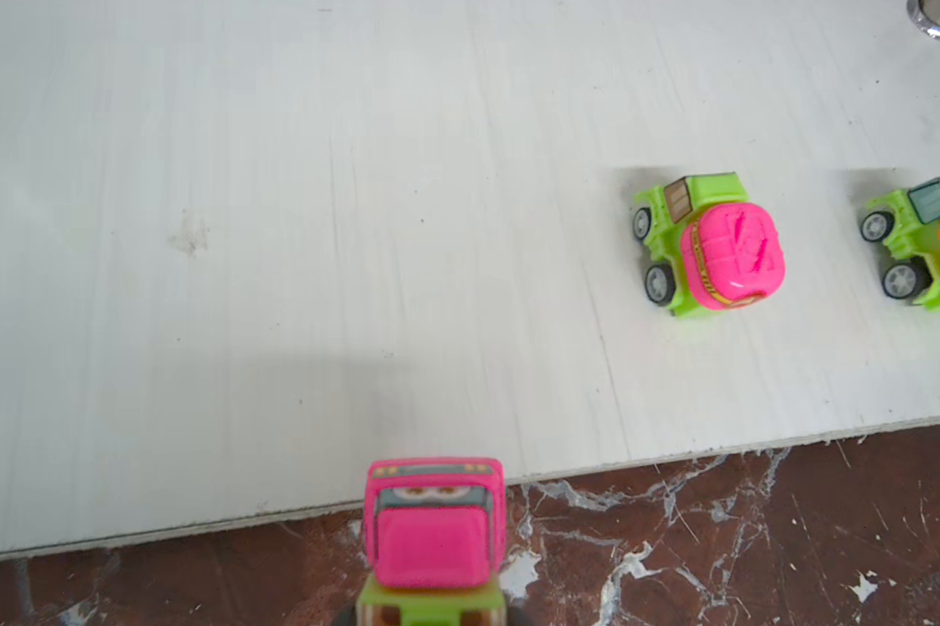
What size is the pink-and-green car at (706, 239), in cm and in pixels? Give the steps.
Actual span: about 4.3 cm
Endpoints: (692, 175), (722, 310)
Span in pixels = sqrt((722 - 692)^2 + (310 - 175)^2) = 138 px
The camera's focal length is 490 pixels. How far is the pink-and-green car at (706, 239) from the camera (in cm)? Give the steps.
Distance = focal length * actual span / span in pixels = 490 * 4.3 / 138 = 15.3 cm
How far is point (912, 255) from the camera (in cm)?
18.1
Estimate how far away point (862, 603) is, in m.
0.216
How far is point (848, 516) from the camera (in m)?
0.228
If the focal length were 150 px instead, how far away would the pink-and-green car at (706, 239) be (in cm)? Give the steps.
Distance = focal length * actual span / span in pixels = 150 * 4.3 / 138 = 4.7 cm
